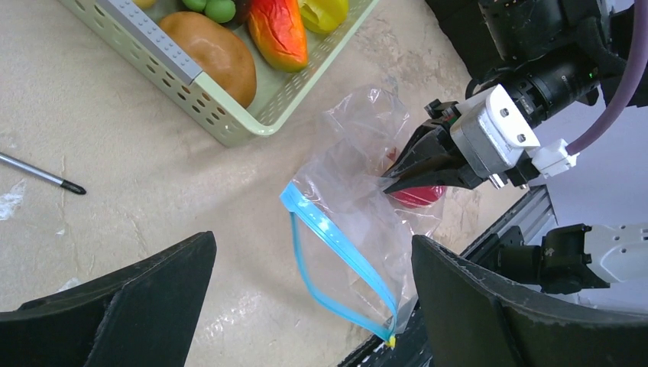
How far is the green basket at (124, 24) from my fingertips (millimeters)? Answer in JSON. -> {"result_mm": 183}
